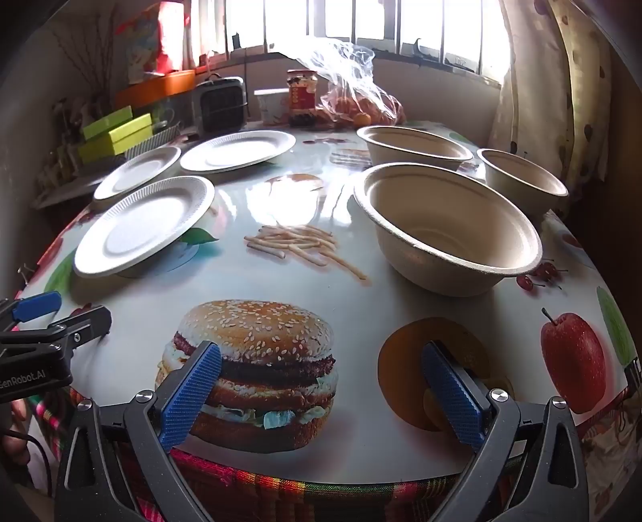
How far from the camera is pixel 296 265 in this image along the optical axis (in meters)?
0.161

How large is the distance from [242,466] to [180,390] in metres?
0.044

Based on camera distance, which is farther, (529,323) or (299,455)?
(529,323)

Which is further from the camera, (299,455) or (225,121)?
(225,121)

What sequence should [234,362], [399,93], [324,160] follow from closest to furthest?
[234,362] → [324,160] → [399,93]

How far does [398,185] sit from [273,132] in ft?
0.940

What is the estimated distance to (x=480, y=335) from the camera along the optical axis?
11.9cm

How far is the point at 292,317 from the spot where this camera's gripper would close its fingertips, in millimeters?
21

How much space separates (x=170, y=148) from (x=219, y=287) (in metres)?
0.371

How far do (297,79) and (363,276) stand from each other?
1.554 ft

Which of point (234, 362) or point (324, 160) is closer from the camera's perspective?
point (234, 362)

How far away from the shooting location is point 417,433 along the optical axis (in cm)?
8.6

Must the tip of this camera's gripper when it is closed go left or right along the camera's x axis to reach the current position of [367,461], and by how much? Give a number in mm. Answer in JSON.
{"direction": "right", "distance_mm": 18}

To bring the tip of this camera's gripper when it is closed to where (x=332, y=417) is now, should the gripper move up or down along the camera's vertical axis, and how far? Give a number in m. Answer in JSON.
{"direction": "down", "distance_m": 0.026}

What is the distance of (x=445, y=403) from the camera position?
7.9 centimetres

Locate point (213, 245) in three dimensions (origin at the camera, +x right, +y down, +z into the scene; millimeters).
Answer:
(-82, -21, 178)

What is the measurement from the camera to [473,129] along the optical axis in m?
0.597

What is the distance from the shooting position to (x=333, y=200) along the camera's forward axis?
0.728 ft

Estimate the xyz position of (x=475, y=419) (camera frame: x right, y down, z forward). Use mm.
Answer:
(49, 46, 57)

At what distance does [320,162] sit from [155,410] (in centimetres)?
30.6

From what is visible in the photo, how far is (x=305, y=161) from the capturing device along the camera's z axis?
300 millimetres

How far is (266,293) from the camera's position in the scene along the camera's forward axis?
144mm

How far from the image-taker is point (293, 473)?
0.076m

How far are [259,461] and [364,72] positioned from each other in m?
0.699

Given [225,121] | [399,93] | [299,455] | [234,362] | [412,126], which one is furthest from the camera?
[399,93]

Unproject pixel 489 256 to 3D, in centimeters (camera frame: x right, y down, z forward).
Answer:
(12.6, -1.2, 15.3)

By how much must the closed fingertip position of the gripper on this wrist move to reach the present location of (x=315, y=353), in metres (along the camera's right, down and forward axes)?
(-0.003, 0.003, -0.012)
